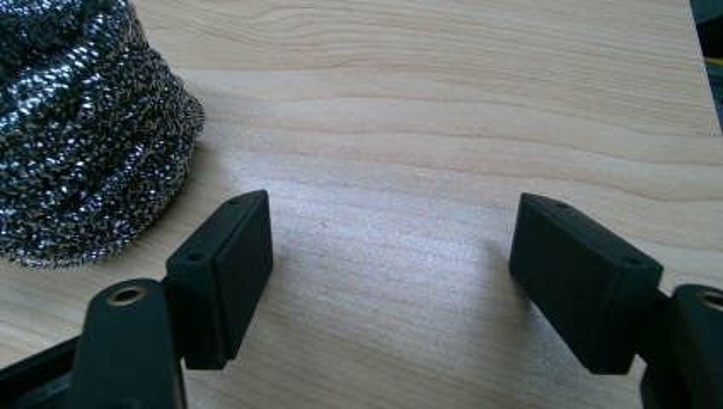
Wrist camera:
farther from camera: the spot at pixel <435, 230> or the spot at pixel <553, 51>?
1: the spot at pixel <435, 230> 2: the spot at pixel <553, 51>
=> 2
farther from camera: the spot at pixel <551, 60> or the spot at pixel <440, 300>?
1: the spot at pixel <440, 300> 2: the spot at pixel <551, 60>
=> 2
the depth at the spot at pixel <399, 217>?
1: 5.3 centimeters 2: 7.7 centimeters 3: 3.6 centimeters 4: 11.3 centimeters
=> 4
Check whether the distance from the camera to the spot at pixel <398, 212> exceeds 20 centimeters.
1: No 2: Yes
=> 1
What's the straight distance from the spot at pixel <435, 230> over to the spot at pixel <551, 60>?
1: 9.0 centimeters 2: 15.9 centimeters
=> 1
